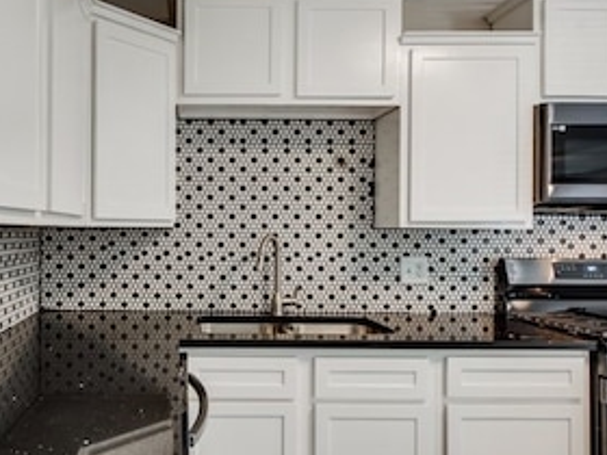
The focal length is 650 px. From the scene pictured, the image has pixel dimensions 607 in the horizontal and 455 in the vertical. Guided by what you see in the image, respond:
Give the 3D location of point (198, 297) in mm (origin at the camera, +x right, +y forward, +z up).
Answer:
(-475, 2870, -314)

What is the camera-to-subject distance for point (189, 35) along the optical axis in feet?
8.33

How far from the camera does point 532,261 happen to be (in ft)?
10.0

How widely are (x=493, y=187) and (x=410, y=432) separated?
40.1 inches

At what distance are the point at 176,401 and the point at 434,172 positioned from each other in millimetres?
1622

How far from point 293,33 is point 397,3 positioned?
43 cm

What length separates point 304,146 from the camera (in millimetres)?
2962

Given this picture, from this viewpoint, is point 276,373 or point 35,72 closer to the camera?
point 35,72

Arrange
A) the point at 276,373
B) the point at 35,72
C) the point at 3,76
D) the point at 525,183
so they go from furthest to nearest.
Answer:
the point at 525,183 → the point at 276,373 → the point at 35,72 → the point at 3,76

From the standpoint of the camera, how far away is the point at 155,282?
284 cm

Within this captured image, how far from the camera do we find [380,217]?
2.91 metres

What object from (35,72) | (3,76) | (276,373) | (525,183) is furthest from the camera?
(525,183)

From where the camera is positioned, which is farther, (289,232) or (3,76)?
(289,232)

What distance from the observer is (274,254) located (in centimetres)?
291

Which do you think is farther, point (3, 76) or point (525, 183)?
point (525, 183)

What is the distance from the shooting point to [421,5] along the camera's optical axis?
10.3 ft

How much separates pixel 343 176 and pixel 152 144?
920mm

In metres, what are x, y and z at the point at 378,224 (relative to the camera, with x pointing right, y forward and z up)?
(0.30, 2.93, 0.01)

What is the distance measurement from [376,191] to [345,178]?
14 centimetres

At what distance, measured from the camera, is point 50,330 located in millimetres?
2346

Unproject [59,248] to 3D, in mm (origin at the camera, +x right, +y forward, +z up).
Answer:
(-1091, 2779, -92)

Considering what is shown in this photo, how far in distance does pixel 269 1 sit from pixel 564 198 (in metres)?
1.37

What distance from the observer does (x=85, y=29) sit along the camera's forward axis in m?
2.12
